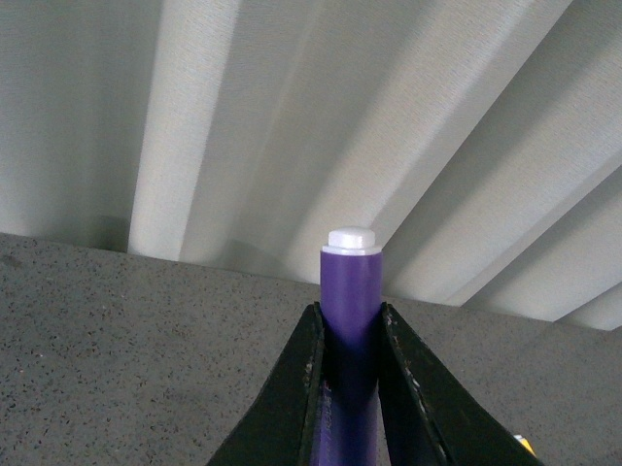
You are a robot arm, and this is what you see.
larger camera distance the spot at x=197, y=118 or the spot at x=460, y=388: The spot at x=197, y=118
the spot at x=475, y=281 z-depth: 45.1 cm
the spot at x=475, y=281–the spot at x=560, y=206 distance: 13.3 cm
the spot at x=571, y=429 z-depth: 41.4 cm
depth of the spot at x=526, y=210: 35.4 cm
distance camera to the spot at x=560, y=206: 34.9 cm
